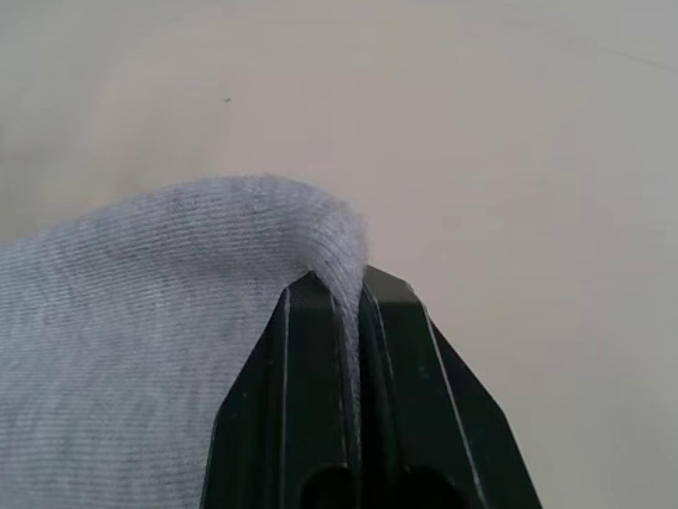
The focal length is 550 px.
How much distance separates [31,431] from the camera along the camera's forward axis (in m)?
0.098

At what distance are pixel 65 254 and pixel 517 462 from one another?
9.5 centimetres

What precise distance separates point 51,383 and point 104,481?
26 millimetres

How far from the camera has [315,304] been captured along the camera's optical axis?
0.246 ft

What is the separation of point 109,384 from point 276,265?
0.039 m

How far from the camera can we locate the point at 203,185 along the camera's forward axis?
0.326 feet

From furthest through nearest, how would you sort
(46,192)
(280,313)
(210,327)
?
1. (46,192)
2. (210,327)
3. (280,313)

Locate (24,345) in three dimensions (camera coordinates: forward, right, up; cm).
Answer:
(11.2, -6.6, -1.9)

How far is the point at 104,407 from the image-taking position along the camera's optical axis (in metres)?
0.097

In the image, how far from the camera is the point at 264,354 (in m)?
0.070

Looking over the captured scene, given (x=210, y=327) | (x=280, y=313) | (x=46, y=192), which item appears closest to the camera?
(x=280, y=313)

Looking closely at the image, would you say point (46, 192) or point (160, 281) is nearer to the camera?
point (160, 281)

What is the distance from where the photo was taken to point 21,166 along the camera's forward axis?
0.284m

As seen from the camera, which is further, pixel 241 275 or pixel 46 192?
pixel 46 192

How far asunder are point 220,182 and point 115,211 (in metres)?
0.025

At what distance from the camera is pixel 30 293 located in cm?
11.6

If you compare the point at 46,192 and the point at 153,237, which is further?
the point at 46,192

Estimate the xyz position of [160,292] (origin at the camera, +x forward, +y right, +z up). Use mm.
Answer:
(106, -35, -7)

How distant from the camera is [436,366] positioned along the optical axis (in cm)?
6.8

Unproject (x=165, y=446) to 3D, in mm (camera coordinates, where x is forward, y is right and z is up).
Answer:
(89, -28, -31)

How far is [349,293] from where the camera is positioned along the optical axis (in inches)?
3.14

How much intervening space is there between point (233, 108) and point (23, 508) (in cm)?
20.3

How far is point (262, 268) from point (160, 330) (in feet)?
0.081
